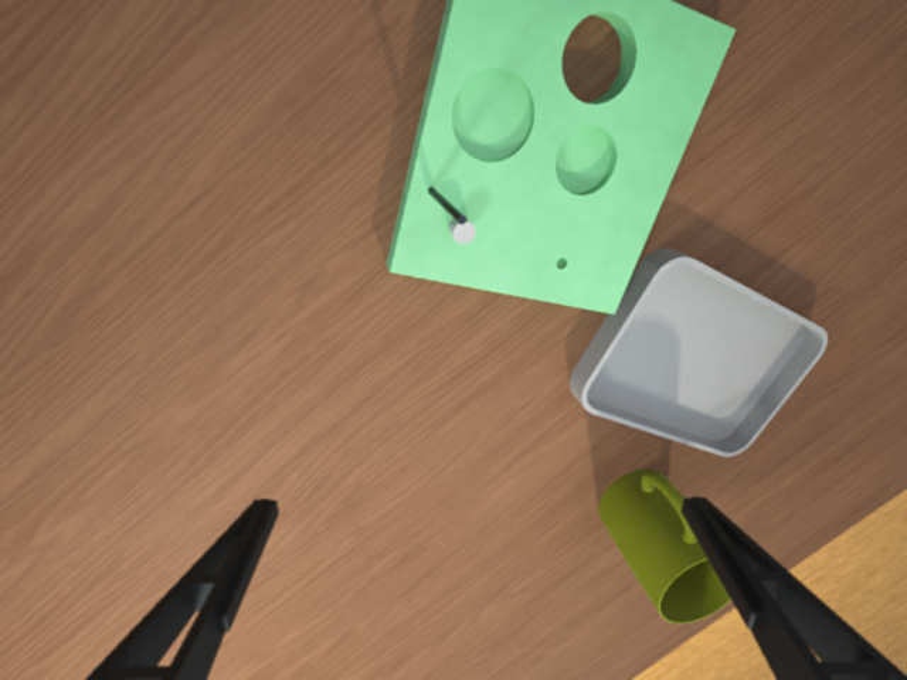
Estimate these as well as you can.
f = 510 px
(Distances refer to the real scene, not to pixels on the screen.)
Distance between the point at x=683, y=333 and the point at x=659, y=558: 16.5 centimetres
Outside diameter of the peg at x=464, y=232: 1.2 centimetres
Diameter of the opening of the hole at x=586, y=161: 3.8 centimetres
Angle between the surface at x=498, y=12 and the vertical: 90°
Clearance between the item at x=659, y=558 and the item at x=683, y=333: 2.8 centimetres
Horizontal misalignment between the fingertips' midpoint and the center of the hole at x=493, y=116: 9.3 centimetres
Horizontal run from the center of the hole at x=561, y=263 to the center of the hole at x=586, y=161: 6.0 centimetres
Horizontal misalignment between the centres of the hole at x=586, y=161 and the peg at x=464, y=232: 8.1 centimetres
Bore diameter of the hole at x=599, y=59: 4.2 centimetres
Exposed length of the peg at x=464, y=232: 1.2 centimetres
